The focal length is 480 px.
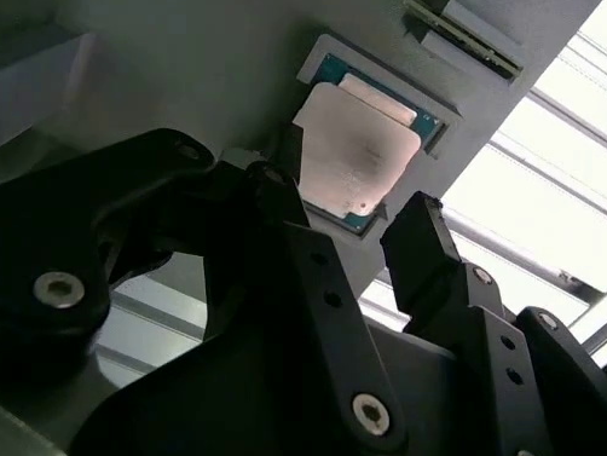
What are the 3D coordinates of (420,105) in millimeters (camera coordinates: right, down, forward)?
(40, -42, 159)

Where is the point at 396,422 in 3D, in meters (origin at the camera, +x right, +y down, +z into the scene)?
(0.012, 0.025, 0.063)

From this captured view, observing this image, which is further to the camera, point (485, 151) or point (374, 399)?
point (485, 151)

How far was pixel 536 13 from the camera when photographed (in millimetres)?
151

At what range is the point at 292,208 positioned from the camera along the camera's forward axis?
4.04 inches

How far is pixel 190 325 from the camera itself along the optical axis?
244 millimetres

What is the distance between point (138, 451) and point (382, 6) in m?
0.145

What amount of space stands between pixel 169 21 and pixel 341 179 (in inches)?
3.14

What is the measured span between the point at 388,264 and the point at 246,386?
8.5cm

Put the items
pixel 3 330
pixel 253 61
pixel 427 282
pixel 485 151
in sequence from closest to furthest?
pixel 3 330 → pixel 427 282 → pixel 253 61 → pixel 485 151

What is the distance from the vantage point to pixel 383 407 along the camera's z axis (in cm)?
6.5

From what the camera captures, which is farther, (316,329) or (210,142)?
(210,142)

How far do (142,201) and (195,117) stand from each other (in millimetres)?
93

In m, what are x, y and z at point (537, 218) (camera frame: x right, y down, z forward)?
(0.100, -0.004, 0.201)

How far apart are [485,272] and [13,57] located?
13.9cm

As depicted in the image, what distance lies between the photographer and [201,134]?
181 millimetres

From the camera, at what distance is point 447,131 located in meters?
0.162

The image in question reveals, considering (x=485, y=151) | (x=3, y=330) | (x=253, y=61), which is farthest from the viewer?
(x=485, y=151)

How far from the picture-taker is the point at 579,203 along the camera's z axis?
19.6cm

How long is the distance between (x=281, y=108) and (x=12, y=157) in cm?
10.9

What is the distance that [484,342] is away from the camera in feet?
0.292

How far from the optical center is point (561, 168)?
0.189 meters

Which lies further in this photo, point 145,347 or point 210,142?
point 145,347
